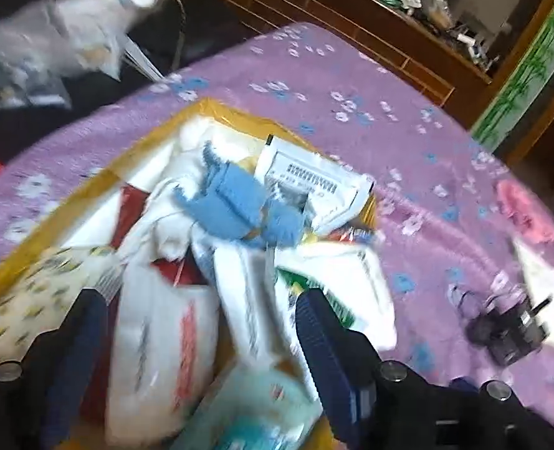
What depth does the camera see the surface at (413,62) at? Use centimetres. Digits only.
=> 115.1
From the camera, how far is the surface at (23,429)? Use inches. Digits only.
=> 2.3
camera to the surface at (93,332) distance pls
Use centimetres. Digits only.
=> 10.3
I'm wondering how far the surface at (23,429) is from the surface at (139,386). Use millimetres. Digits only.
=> 87
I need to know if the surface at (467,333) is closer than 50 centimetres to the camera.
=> yes
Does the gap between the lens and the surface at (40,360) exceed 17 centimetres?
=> no
